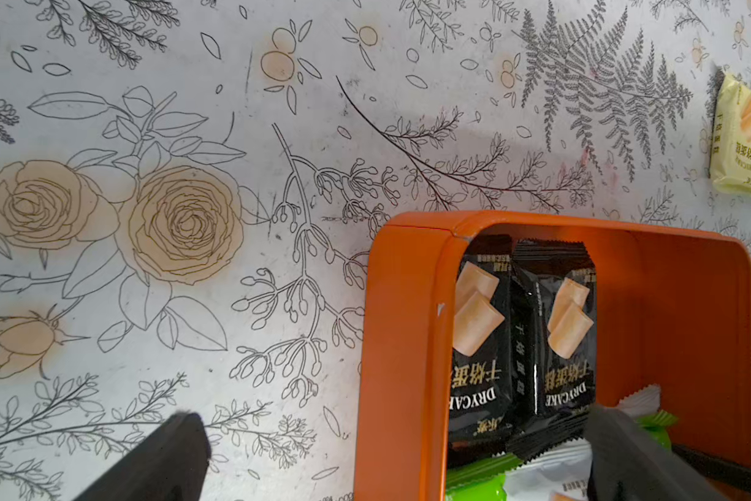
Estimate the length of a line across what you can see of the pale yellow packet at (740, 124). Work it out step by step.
True size ≈ 7.3 cm
Edges: (732, 192), (746, 85)
Size in the image = √((746 − 732)² + (192 − 85)²) = 108 px
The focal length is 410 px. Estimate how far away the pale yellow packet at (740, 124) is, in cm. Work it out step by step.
Distance from the camera = focal length × true size ÷ size in the image = 410 × 7.3 ÷ 108 = 27.7 cm
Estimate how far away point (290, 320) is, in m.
0.16
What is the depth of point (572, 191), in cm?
23.3
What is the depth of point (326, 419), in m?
0.17
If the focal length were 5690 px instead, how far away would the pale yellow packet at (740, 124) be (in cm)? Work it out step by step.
Distance from the camera = focal length × true size ÷ size in the image = 5690 × 7.3 ÷ 108 = 384.6 cm
